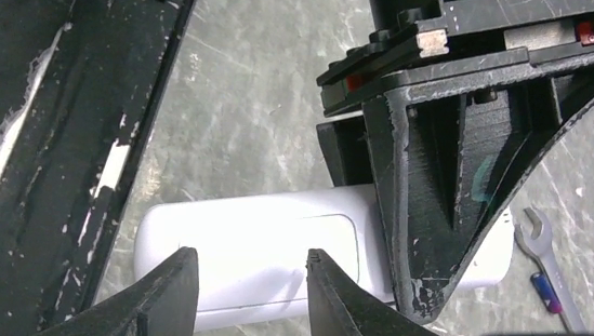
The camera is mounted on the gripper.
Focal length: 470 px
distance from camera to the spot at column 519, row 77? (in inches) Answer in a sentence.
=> The distance between the lens and the spot at column 519, row 77 is 5.9 inches.
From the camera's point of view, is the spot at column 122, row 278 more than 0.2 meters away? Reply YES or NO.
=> YES
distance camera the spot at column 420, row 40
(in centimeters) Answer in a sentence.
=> Relative to the camera, the spot at column 420, row 40 sits at a depth of 13.6 centimeters.
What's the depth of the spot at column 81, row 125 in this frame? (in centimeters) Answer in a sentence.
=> In camera coordinates, the spot at column 81, row 125 has a depth of 27.7 centimeters.
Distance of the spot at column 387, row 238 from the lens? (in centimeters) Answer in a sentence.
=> The distance from the camera to the spot at column 387, row 238 is 15.9 centimeters.
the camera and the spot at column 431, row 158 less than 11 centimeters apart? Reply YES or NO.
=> NO
